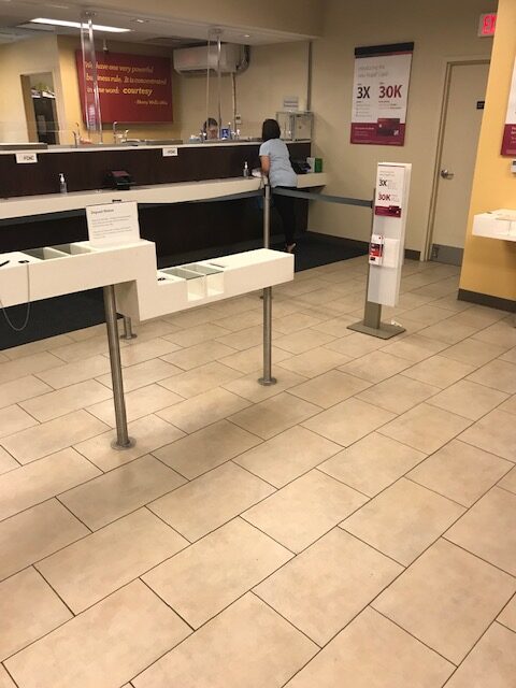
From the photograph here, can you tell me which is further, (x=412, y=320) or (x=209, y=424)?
(x=412, y=320)

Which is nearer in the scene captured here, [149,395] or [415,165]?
[149,395]

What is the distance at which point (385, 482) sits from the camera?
2.68 m

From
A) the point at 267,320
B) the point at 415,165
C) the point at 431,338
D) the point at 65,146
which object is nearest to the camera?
the point at 267,320

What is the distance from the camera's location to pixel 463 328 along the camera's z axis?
15.2 feet

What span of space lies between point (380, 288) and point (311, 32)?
412cm

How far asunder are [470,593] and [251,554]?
0.82m

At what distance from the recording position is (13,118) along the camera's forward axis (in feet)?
29.3

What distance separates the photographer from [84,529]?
2.37 meters

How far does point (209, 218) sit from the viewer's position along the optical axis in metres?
6.48

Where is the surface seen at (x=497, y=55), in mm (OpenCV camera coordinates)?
(1899, -2292, 4480)

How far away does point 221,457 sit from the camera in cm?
286

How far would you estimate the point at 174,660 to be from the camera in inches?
70.3

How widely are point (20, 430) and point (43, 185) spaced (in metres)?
2.79

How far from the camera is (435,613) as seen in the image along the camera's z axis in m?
1.97

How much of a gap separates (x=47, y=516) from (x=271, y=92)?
6767 mm

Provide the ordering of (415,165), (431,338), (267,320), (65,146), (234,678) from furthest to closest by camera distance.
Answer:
1. (415,165)
2. (65,146)
3. (431,338)
4. (267,320)
5. (234,678)

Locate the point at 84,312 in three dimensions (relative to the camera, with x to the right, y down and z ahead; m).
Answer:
(-1.52, -0.28, 4.93)

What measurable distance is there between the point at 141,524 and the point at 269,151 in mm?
4620

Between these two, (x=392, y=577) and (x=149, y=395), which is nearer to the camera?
(x=392, y=577)

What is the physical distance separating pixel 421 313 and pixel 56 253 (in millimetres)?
3415

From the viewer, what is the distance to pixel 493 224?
454cm

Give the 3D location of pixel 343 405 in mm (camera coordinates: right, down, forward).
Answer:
(513, 371, 3385)
